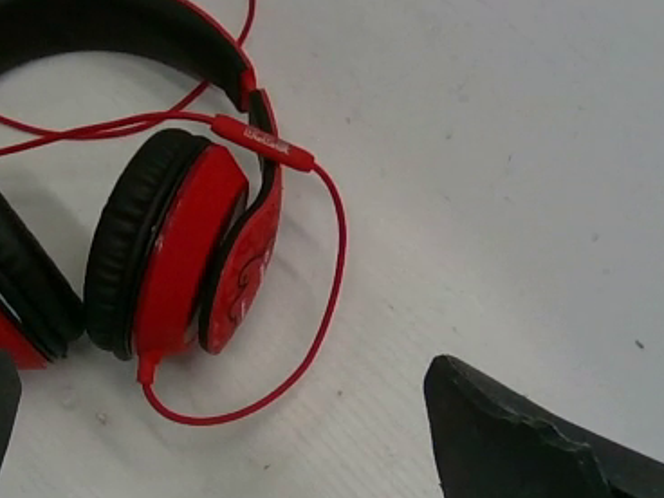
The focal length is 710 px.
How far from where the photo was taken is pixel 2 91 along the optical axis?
1.089 feet

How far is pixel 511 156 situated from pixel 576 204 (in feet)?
0.123

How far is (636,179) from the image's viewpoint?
35.5 centimetres

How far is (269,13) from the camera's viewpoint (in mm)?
365

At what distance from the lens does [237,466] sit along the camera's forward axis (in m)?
0.284

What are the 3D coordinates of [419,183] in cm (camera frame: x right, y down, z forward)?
(4.0, -3.0, 34.1)

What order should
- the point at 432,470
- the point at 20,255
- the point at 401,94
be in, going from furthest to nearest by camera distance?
the point at 401,94
the point at 432,470
the point at 20,255

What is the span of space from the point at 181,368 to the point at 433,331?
11.1cm

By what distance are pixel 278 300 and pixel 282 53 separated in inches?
5.05

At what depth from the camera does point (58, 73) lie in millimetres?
339

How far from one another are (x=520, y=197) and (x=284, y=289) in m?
0.120

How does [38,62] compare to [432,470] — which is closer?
[432,470]

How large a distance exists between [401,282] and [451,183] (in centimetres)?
5.6

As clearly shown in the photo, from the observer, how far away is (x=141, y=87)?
0.341m

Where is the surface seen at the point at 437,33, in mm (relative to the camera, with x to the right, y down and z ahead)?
(52, -108, 372)

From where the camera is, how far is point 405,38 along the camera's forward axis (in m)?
0.368

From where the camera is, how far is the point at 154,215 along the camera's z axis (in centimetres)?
22.8

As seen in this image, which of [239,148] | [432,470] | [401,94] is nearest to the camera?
[432,470]

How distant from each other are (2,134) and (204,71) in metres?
0.101

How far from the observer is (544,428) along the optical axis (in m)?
0.104

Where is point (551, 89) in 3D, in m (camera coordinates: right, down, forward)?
(0.107, -0.078, 0.367)

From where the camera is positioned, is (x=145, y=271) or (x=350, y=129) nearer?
(x=145, y=271)

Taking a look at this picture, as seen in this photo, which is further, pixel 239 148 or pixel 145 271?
pixel 239 148
